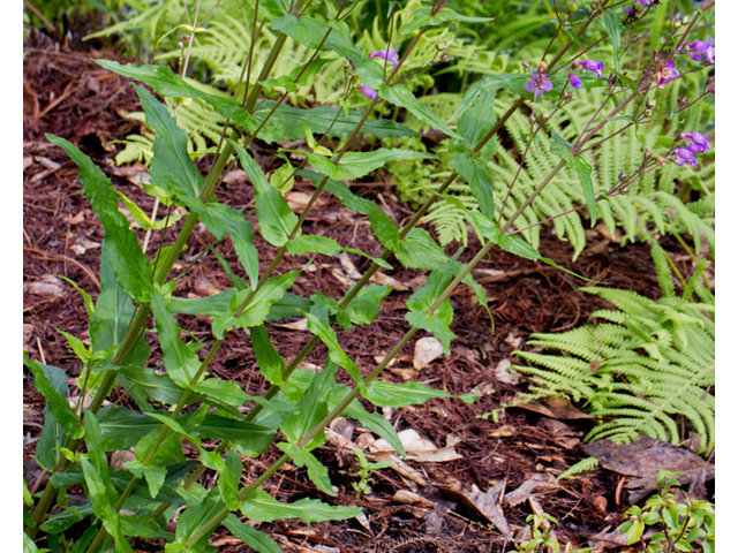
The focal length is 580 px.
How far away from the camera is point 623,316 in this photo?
2676 mm

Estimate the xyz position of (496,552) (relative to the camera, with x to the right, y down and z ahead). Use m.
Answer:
(0.39, 0.86, 1.81)

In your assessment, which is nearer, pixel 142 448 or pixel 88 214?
pixel 142 448

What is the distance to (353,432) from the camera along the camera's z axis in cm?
216

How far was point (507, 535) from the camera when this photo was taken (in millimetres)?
1875

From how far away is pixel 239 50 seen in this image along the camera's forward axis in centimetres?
351

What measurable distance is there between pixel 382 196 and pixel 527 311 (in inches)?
41.3

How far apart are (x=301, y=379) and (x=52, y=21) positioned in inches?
156

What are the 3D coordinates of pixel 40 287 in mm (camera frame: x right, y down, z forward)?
(-1334, 45, 2377)

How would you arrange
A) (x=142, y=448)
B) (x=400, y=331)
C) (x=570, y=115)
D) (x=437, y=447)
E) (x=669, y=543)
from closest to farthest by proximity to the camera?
1. (x=142, y=448)
2. (x=669, y=543)
3. (x=437, y=447)
4. (x=400, y=331)
5. (x=570, y=115)

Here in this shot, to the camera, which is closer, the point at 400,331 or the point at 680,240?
the point at 400,331

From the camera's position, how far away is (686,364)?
2.56m

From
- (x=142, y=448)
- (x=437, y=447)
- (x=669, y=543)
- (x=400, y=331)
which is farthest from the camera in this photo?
(x=400, y=331)

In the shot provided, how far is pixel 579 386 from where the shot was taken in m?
2.45

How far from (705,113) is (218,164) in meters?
3.51

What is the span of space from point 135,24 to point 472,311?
2785 mm

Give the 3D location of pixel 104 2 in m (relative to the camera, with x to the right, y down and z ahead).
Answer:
(-1.93, -1.99, 4.25)

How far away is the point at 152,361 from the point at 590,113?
2.84 m

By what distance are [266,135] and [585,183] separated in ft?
2.13

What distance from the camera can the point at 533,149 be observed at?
10.7ft

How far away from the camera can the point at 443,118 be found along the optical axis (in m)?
3.42

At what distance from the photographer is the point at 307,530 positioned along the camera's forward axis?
1.76 meters
